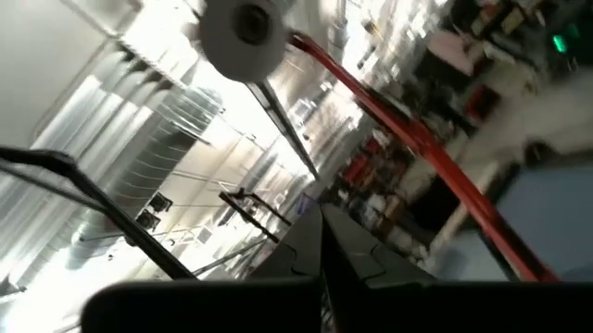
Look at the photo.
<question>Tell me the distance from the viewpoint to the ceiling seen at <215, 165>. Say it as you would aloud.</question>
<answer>twelve feet</answer>
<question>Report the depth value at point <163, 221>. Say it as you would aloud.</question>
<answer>eleven feet</answer>
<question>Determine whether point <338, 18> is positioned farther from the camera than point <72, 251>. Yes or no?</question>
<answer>yes</answer>
